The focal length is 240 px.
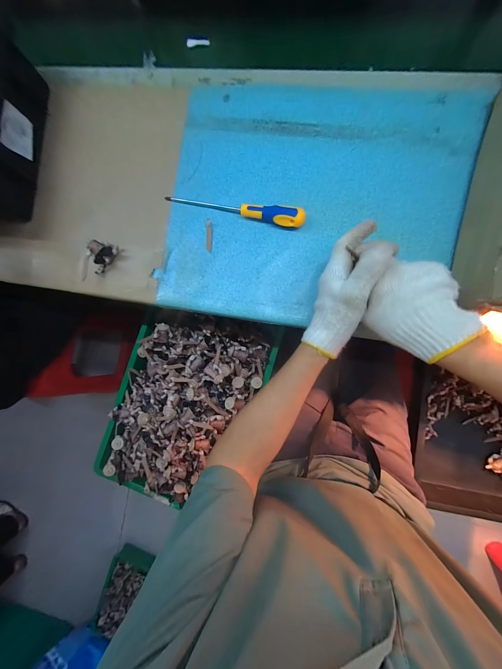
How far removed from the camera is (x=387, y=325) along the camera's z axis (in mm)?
281

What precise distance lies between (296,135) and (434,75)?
233 millimetres

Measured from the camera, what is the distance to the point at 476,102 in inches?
14.76

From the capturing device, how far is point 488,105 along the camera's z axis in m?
0.369

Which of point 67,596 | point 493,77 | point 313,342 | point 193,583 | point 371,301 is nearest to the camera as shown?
point 193,583

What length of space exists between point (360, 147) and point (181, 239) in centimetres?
34.3

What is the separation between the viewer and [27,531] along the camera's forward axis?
44.53 inches

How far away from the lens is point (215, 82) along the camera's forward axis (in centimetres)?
43.4

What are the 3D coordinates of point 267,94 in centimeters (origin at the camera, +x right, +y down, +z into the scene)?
(2.8, -42.5, 41.9)

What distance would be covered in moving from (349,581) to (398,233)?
17.58 inches

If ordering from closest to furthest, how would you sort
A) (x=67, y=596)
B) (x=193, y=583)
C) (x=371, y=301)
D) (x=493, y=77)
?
(x=193, y=583) < (x=371, y=301) < (x=493, y=77) < (x=67, y=596)

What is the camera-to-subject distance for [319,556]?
223mm

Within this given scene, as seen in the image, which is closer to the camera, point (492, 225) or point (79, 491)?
point (492, 225)

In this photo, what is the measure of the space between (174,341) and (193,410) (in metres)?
0.177

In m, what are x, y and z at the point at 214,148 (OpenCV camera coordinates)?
(-0.067, -0.337, 0.428)

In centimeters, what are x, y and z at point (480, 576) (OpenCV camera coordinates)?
(91.3, 96.4, 94.2)

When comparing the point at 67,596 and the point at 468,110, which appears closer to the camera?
the point at 468,110

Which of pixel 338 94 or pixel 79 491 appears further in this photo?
pixel 79 491

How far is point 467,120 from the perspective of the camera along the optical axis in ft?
1.235

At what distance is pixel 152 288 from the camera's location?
433 mm

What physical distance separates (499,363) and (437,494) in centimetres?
61.3

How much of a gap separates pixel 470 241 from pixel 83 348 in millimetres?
1497

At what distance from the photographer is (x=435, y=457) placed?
0.643 metres
